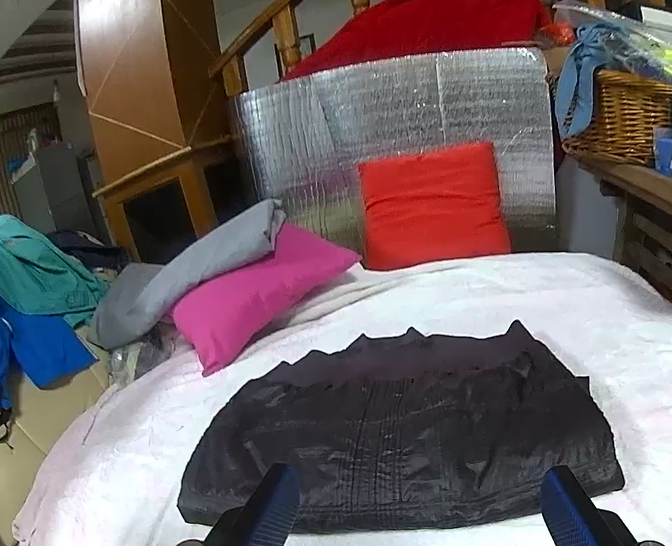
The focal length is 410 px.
Query: Please tell me the depth of the spot at pixel (x=367, y=163) as seen from the camera. No need to be exact.
Result: About 1260 millimetres from the camera.
Query: For this image, determine the depth of the spot at pixel (x=392, y=94). No need to be exact.
Result: Close to 1165 millimetres.
Query: Is the spot at pixel (x=444, y=489) further back in the scene than the spot at pixel (x=166, y=371)? Yes or no?
Result: No.
Query: How far off is the spot at pixel (x=153, y=110) from whoever took this picture? No need to be exact.
Result: Approximately 1123 millimetres.
Query: The spot at pixel (x=101, y=408) — depth? No need to be exact.
Result: Somewhere near 794 millimetres.
